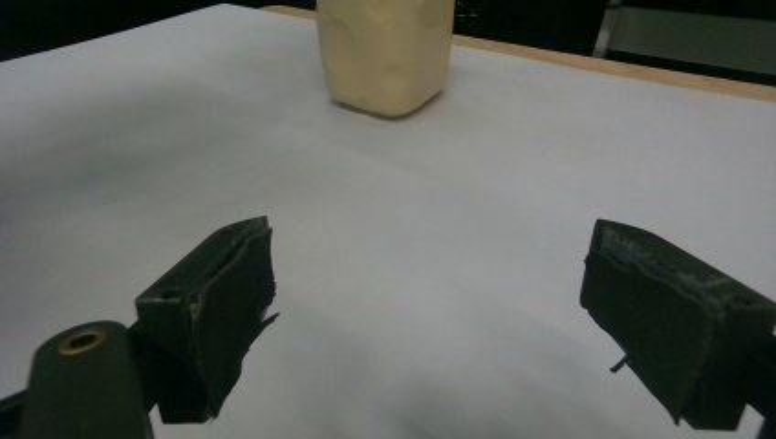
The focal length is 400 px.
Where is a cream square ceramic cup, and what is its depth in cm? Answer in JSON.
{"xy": [383, 37], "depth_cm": 25.9}
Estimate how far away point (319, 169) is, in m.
0.26
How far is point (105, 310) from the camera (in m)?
0.18
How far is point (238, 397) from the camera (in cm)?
14.7
